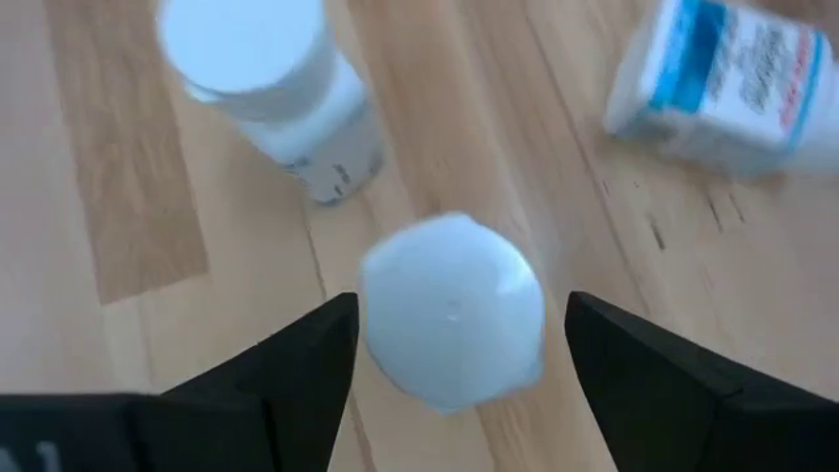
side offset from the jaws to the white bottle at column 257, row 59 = 5.0 cm to the left
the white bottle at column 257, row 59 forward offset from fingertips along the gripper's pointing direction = 1.2 cm
